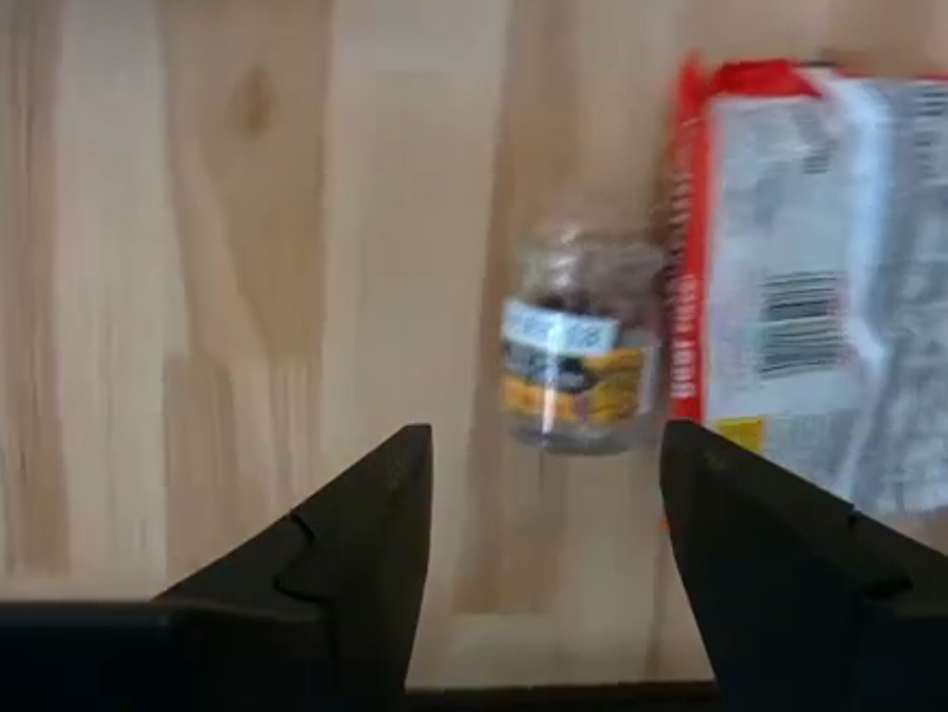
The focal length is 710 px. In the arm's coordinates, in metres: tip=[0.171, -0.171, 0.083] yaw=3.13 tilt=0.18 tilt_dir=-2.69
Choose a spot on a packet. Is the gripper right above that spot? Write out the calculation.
Packet: pixel (853, 181)
Where the gripper would land: (468, 308)
Offset right in the image ≈ 0.093 m
Offset up in the image ≈ 0.036 m
Image right, in the arm's axes = (cos(yaw), sin(yaw)) = (cos(3.13), sin(3.13)) = (-1.000, 0.012)
Image up, in the arm's axes = (-sin(yaw), cos(yaw)) = (-0.012, -1.000)
Move = offset right × image right + offset up × image up = 0.093 × (-1.000, 0.012) + 0.036 × (-0.012, -1.000) = (-0.093, -0.035) m
New position = tip + move = (0.171, -0.171) + (-0.093, -0.035) = (0.078, -0.206) m
Distance to move = √((-0.093)² + (-0.035)²) = 0.099 m
Lined up (within 0.02 m)? 0.099 ≥ 0.02, so no
